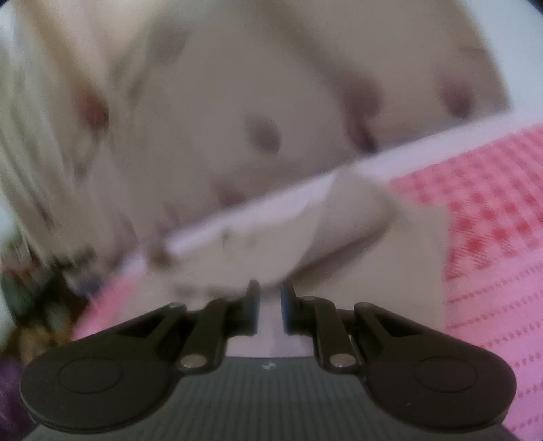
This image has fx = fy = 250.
The curtain near (237, 101) lies at roughly 346 mm from the camera.
Comparing how far point (323, 41) and point (172, 199) are from the camera, the nearer is point (323, 41).
In this image, the depth of point (164, 154) is roughly 439 mm.
